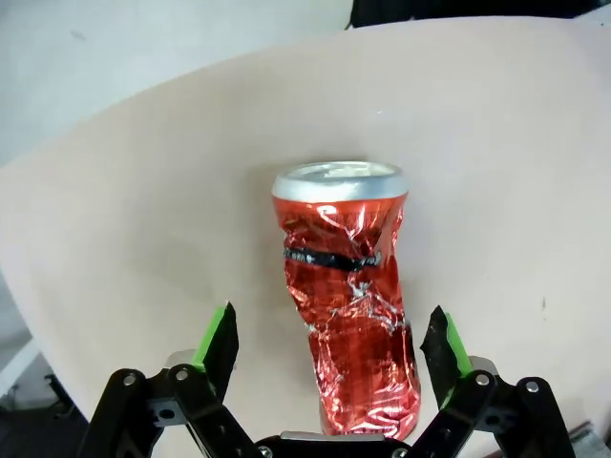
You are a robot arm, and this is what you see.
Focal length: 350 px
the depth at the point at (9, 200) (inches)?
about 5.7 in
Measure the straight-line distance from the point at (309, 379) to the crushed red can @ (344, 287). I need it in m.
about 0.089 m
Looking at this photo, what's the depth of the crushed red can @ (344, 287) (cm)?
about 12.2 cm
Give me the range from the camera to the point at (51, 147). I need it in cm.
about 14.0 cm
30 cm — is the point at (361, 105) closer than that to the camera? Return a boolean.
true
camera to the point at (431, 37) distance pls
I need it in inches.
about 5.4 in
